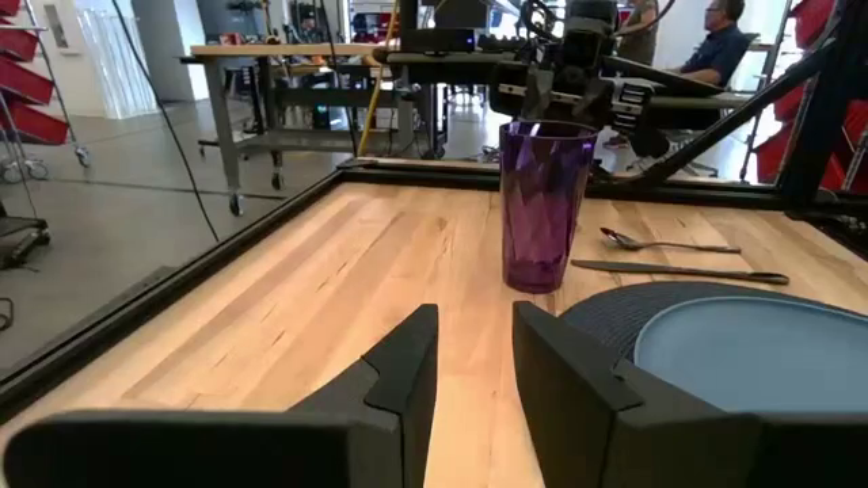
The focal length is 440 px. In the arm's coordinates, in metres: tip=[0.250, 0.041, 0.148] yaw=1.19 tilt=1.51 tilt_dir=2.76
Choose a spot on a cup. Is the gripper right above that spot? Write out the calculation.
Cup: pixel (545, 204)
Going straight down, the gripper lands: below the image
Offset right in the image ≈ 0.088 m
Offset up in the image ≈ 0.289 m
Image right, in the arm's axes = (cos(yaw), sin(yaw)) = (cos(1.19), sin(1.19)) = (0.372, 0.928)
Image up, in the arm's axes = (-sin(yaw), cos(yaw)) = (-0.928, 0.372)
Move = offset right × image right + offset up × image up = 0.088 × (0.372, 0.928) + 0.289 × (-0.928, 0.372) = (-0.235, 0.189) m
Goal = tip + move = (0.250, 0.041) + (-0.235, 0.189) = (0.015, 0.230) m
Length of the move = √((-0.235)² + 0.189²) = 0.302 m
Lined up (within 0.02 m)? 0.302 ≥ 0.02, so no
